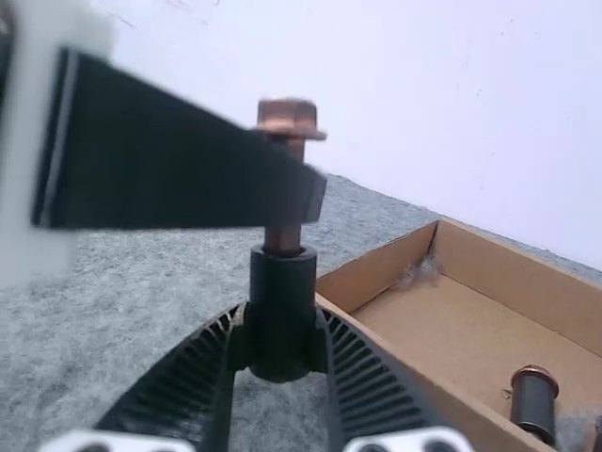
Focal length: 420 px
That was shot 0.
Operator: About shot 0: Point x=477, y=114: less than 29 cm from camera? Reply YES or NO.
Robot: NO
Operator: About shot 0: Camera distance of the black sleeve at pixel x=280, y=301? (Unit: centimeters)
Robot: 11.6
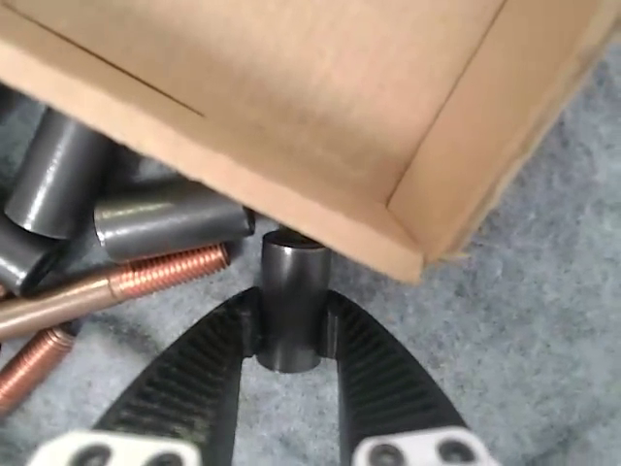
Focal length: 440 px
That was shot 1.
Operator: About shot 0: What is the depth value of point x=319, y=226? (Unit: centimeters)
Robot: 38.5
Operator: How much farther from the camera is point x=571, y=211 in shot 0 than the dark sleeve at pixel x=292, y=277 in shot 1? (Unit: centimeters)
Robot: 28.0
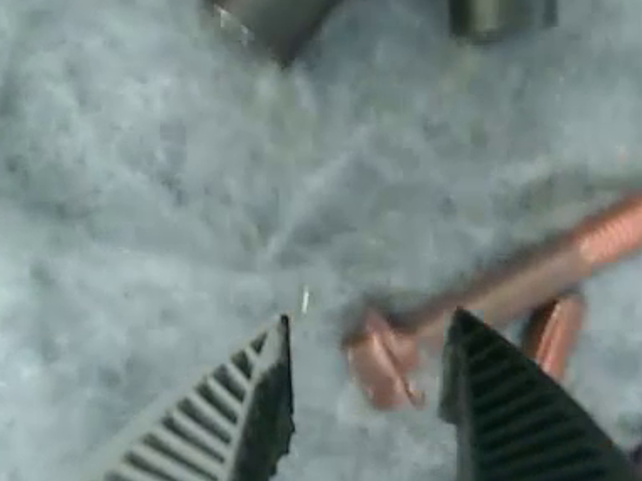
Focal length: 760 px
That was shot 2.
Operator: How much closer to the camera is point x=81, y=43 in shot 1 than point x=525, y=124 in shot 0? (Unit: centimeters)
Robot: 28.4
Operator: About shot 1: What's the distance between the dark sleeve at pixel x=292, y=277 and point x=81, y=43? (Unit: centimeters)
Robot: 7.5
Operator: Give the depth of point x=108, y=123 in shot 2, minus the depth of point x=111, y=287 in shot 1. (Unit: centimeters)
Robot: 2.2
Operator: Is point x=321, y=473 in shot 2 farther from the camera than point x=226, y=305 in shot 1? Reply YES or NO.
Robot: YES
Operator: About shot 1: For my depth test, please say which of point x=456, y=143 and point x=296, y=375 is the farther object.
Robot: point x=296, y=375
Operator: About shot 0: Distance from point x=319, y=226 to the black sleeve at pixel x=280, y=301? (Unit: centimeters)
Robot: 27.1
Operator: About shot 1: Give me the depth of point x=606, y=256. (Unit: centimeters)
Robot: 12.7
